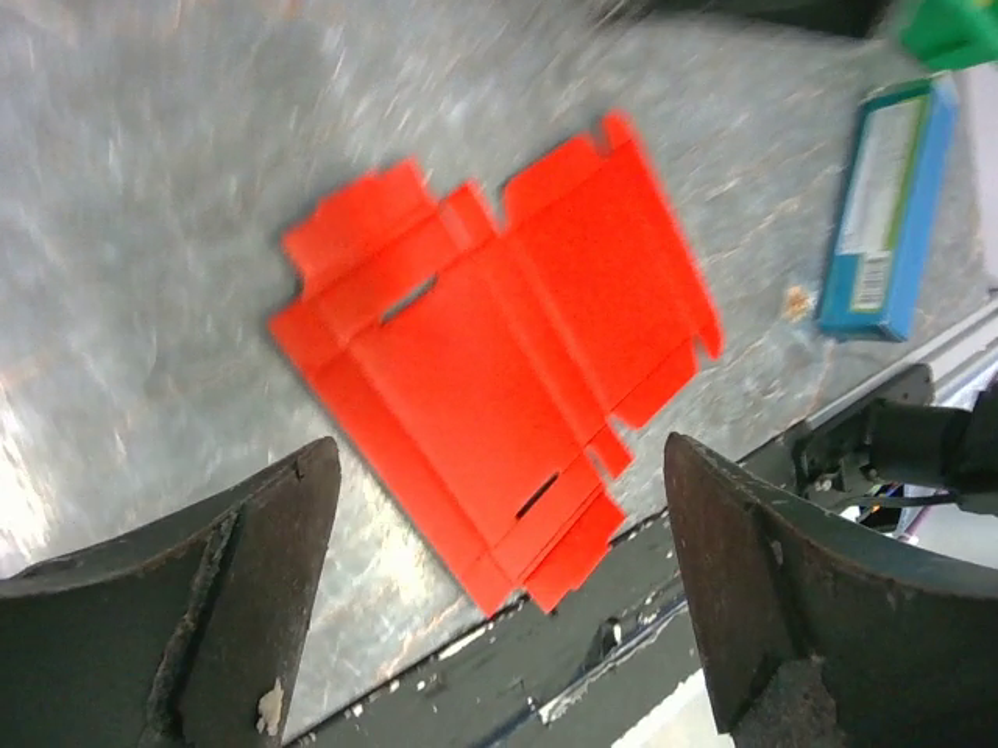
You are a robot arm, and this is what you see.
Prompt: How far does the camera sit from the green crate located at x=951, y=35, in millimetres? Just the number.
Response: 466

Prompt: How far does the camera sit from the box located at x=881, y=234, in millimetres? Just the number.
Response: 434

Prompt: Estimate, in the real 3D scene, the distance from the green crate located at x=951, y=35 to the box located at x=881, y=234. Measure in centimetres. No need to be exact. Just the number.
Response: 18

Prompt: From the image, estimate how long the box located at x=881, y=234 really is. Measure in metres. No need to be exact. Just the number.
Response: 0.20

